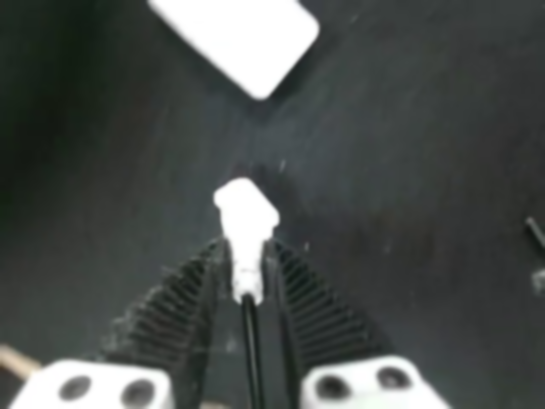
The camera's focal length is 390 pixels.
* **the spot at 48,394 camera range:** 7.0 cm
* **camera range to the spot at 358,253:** 17.0 cm
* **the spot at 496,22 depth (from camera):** 14.3 cm
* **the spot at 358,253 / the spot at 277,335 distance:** 5.3 cm
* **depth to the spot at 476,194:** 16.3 cm
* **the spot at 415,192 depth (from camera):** 16.2 cm
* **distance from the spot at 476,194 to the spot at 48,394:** 16.2 cm
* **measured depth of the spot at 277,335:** 17.9 cm
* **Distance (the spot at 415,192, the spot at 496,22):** 6.9 cm
